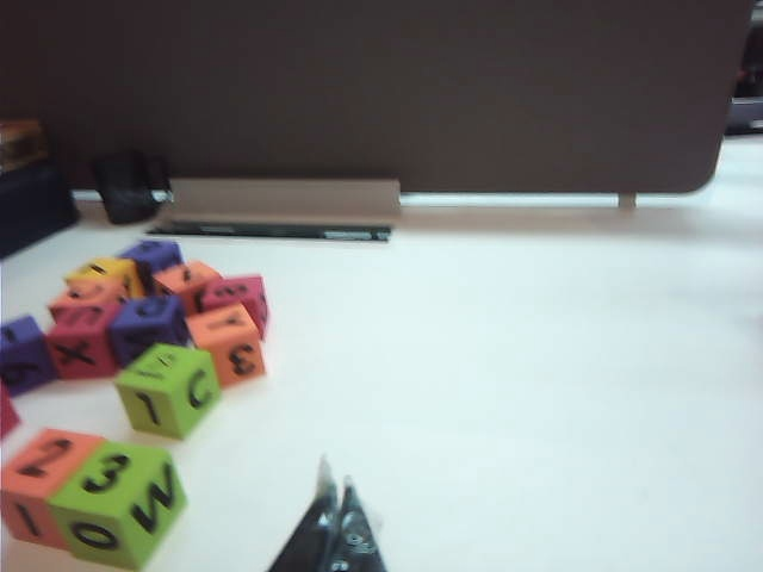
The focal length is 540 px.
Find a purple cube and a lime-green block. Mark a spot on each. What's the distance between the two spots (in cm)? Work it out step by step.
Purple cube: pixel (28, 368), depth ≈ 47.8 cm
Lime-green block: pixel (121, 503), depth ≈ 30.8 cm
Gap in the image plane ≈ 17.3 cm
Depth gap = 47.8 - 30.8 = 17.0 cm
Total distance = sqrt(gap in the image plane^2 + depth gap^2) = sqrt(17.3^2 + 17.0^2) = 24.3 cm
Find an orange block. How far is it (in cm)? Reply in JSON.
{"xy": [41, 470], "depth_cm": 33.4}
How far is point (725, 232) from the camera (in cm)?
67.4
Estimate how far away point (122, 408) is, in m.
0.459
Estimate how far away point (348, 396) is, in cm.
45.2
